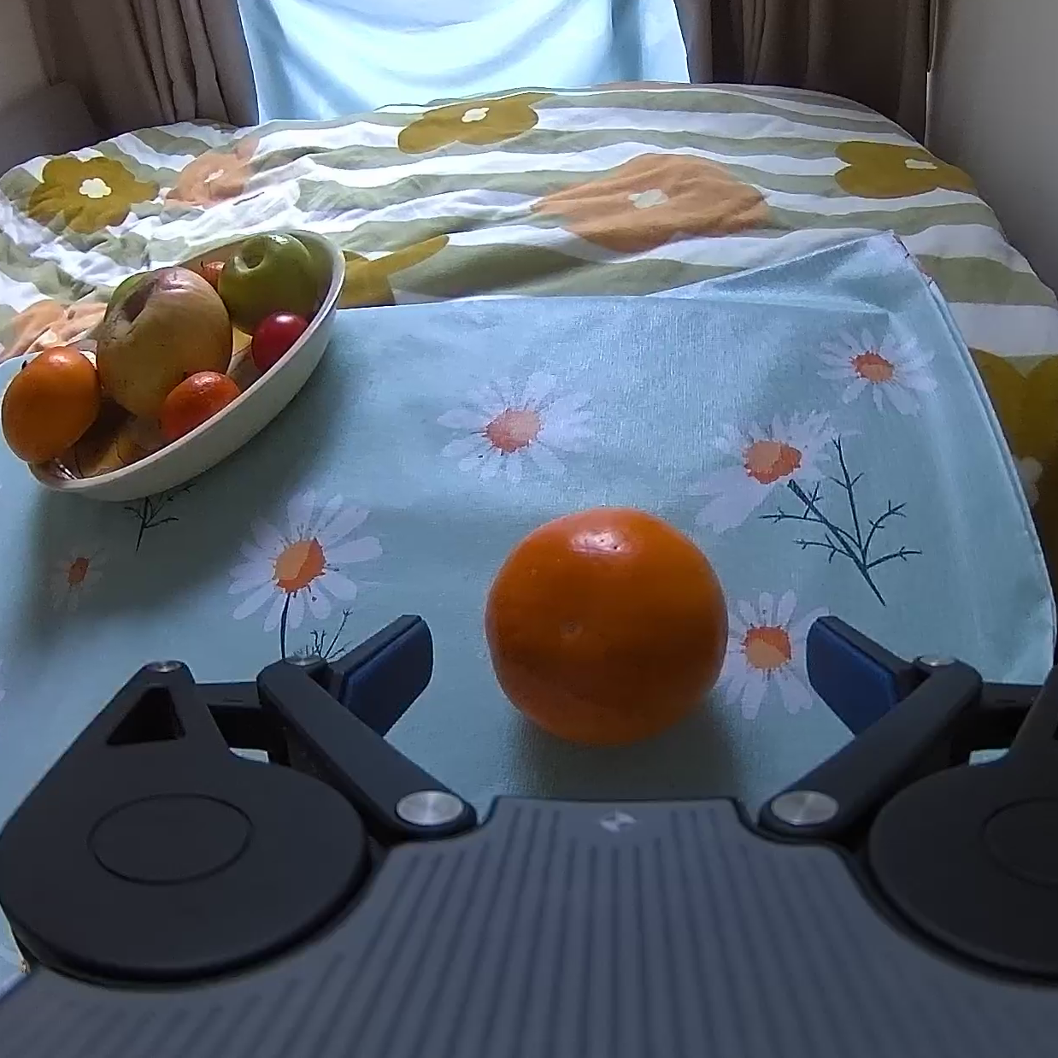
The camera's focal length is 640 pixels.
Prompt: Set the gripper width for the large orange: how wide is it in cm? Leave out the unit.
Response: 5.6

Prompt: Please estimate how far the large orange at (607, 625) lies from the bowl at (265, 409). Use cm. Leave out the unit.
Response: 18.3

